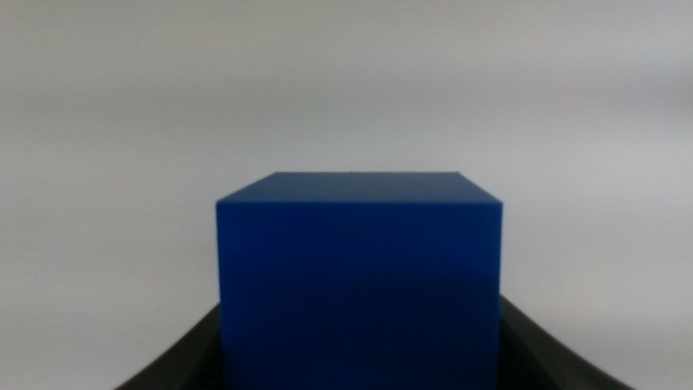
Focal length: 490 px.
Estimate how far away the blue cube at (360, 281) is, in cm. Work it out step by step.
Physical size: about 5.2 cm
Opposite edges: (220, 281), (498, 281)
Size in pixels = 498 - 220 = 278 px
Depth = focal length * physical size / size in pixels = 490 * 5.2 / 278 = 9.2 cm
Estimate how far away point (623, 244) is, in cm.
25.0
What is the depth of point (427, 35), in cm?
26.3
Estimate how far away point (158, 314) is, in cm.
27.6
